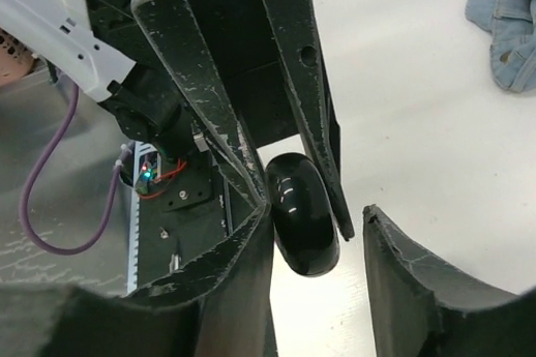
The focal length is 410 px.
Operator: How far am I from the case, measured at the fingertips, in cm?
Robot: 0.7 cm
